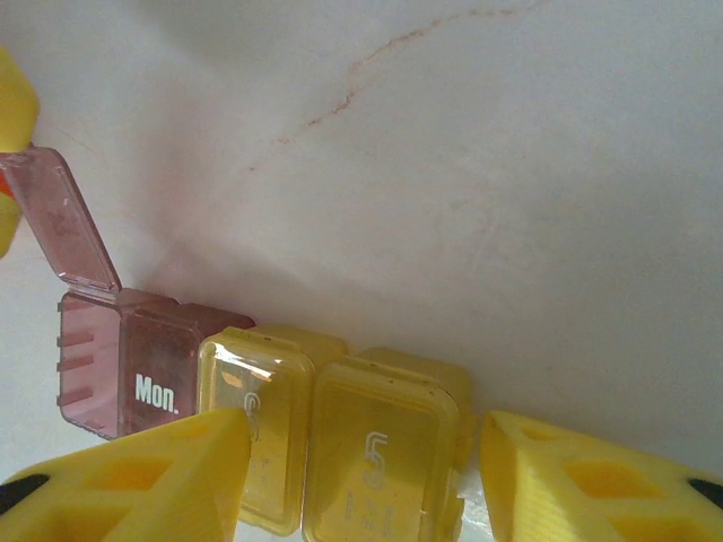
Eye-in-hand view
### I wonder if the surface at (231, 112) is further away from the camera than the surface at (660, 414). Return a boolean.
true

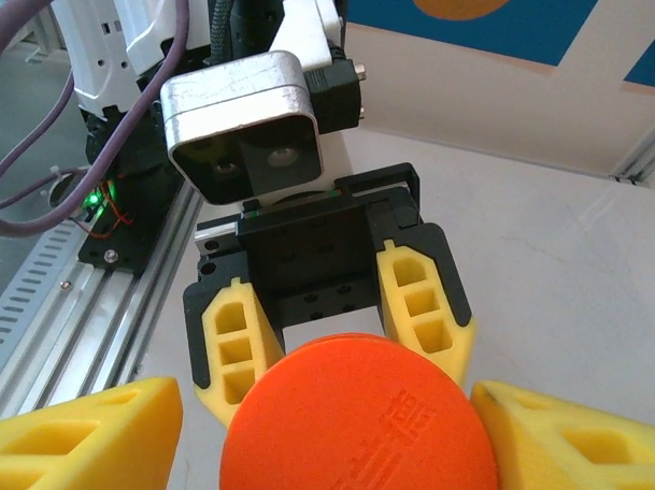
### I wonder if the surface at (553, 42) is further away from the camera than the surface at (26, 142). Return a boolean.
true

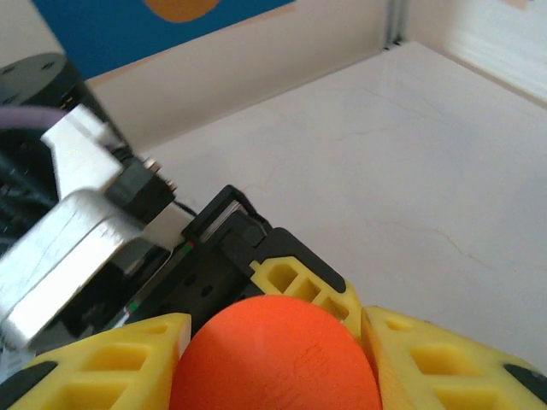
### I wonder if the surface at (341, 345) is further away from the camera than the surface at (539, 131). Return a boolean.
false

